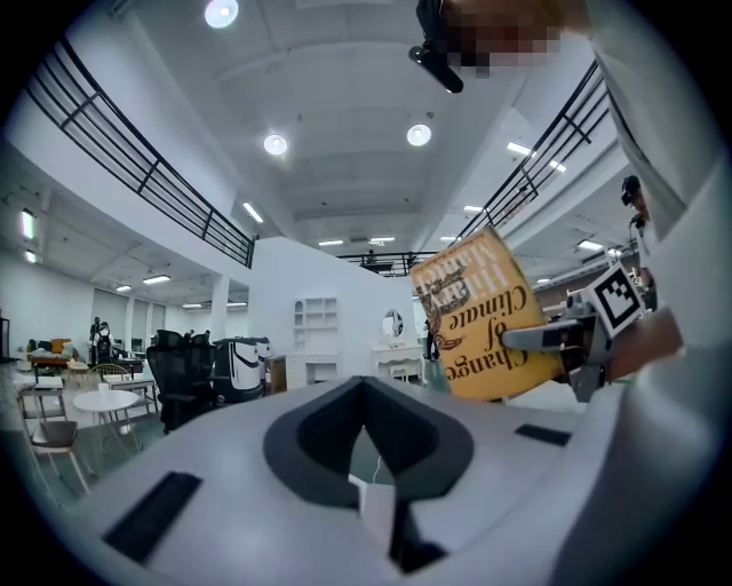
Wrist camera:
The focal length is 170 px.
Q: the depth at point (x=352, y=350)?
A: 333 centimeters
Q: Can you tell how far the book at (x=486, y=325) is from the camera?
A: 21 centimeters
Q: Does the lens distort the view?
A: Yes, it's a wide fisheye view with curved lines and dark corners.
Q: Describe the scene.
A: A gripper's dark jaws fill the foreground of a large white hall with railings along an upper level. On the right, another gripper holds up a yellow book, while chairs, tables and white furniture stand in the background.
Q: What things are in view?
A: Grippers, a yellow book, chairs, tables, shelves, a mirror, railings, ceiling lights and people.
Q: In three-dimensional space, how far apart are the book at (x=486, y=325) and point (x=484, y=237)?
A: 13 centimeters
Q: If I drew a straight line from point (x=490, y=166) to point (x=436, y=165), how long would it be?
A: 170 centimeters
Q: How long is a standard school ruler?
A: A standard school ruler is about 30 centimetres long.
